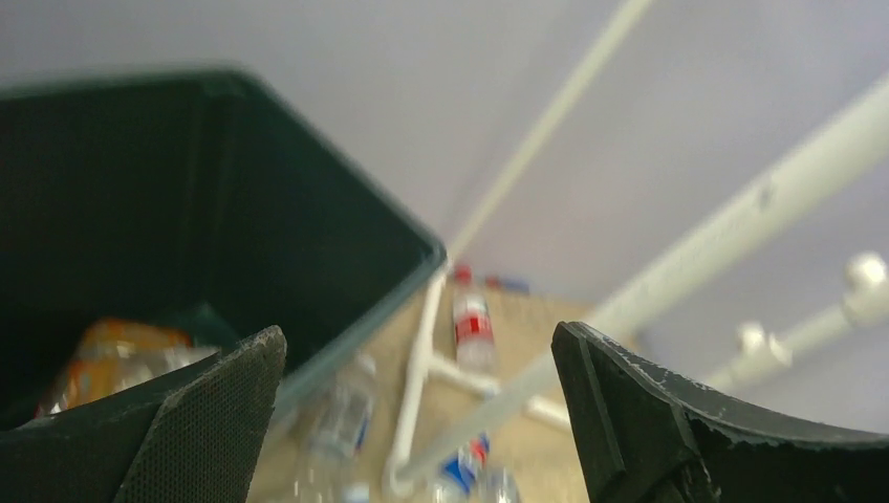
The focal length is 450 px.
(1) Is the gripper going to be short of the bin seen at x=346, y=231 even after moving 0.1 m in the direction it points? Return JSON.
Solution: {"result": true}
(2) Tell me how much farther the gripper must advance to line up with the orange-labelled bottle seen at x=114, y=352. (Unit: meters) Return JSON.
Solution: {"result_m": 0.140}
(3) Work out how far left or right the orange-labelled bottle seen at x=114, y=352 is from the claw. (Unit: meters) Return JSON. Count left as positive.
Solution: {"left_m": 0.321}
